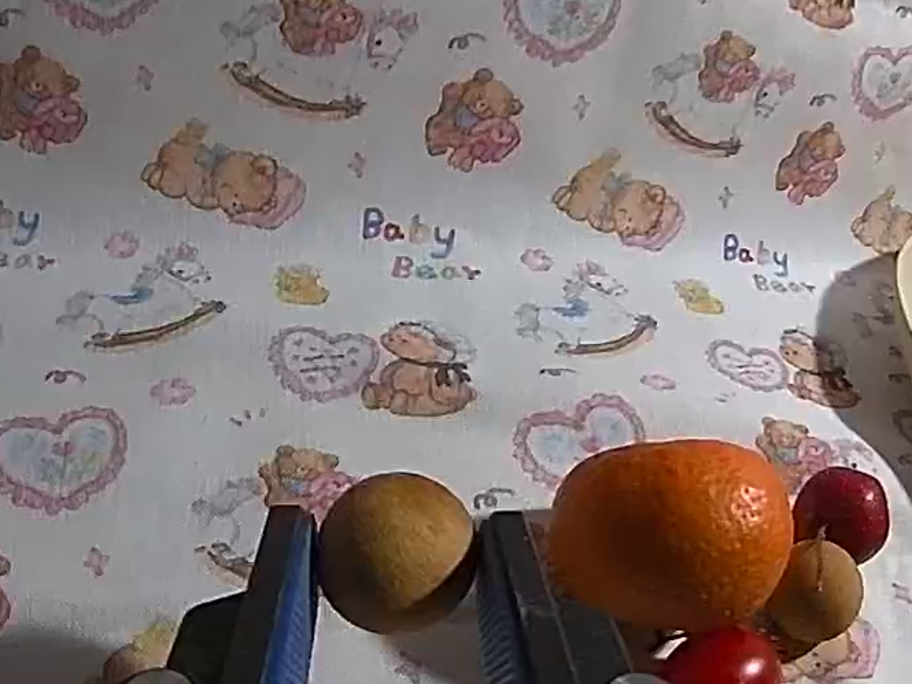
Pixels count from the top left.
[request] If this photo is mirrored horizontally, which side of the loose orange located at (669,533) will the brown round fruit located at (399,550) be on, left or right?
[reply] right
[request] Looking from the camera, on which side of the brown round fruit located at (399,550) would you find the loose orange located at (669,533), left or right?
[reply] right
